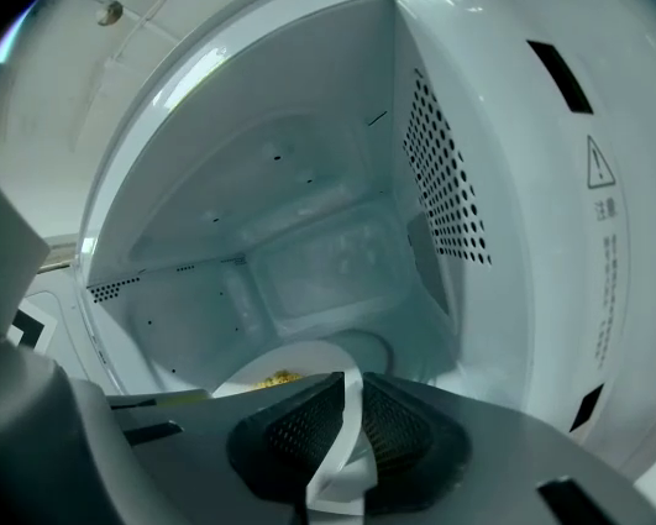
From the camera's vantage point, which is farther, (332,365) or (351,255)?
(351,255)

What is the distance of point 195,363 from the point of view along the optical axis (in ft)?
0.69

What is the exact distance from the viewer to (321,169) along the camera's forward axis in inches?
7.07

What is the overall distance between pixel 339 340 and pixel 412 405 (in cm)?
19.2

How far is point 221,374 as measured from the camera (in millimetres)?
226

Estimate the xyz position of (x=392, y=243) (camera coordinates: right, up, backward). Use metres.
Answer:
(0.098, 0.030, -0.277)

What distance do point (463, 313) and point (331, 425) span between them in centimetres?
9.2

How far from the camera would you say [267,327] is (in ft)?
1.15

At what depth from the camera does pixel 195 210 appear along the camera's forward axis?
0.17m

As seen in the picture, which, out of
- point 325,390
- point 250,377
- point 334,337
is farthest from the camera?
point 334,337

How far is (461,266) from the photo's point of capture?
6.5cm

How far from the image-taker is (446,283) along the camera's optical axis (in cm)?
9.2

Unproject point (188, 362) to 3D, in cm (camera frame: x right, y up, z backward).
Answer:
(-18.9, -12.6, -20.3)

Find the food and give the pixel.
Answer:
[273, 381]

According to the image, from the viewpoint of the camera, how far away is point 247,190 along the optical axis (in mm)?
174

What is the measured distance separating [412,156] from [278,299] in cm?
32.9

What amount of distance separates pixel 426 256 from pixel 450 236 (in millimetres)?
65

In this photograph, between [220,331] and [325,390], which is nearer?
[325,390]
